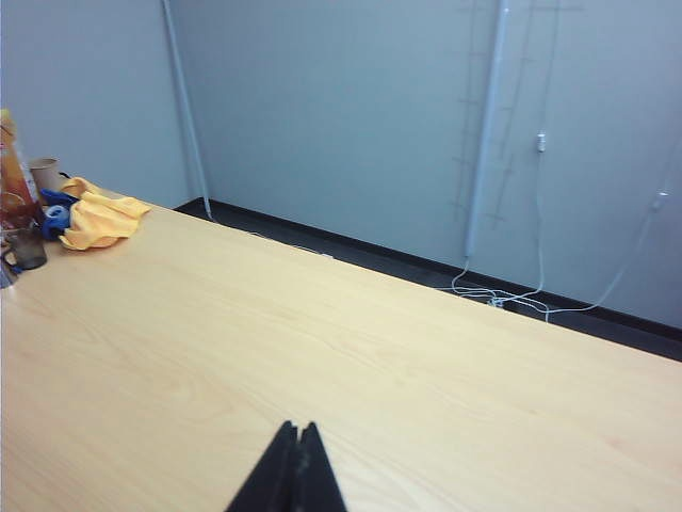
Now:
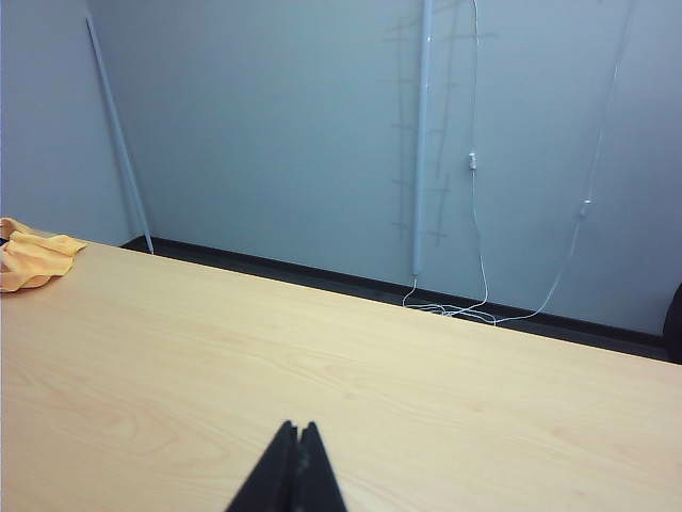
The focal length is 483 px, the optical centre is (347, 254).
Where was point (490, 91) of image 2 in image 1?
[567, 69]
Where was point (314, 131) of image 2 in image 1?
[376, 103]
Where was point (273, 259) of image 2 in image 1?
[324, 230]
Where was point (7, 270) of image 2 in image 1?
[78, 229]
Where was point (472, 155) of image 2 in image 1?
[541, 136]
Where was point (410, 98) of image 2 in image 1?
[479, 73]
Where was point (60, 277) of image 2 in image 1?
[126, 239]
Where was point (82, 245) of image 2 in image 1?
[147, 208]
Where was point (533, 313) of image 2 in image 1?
[589, 306]
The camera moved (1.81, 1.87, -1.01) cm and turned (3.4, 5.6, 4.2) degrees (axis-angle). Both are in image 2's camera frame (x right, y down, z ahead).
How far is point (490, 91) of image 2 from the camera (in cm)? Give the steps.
In image 1: (567, 69)
Lens distortion: small
Without the rotation = (567, 69) rotated by (-3.4, -5.6, -4.2) degrees = (496, 94)
Disparity in x = 496 - 490 = 6 px, too small to triangulate
Depth ≈ 184.1 cm
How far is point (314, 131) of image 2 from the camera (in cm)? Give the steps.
In image 1: (376, 103)
Lens distortion: small
Without the rotation = (376, 103) rotated by (-3.4, -5.6, -4.2) degrees = (319, 134)
Disparity in x = 319 - 314 = 5 px, too small to triangulate
Depth ≈ 222.0 cm
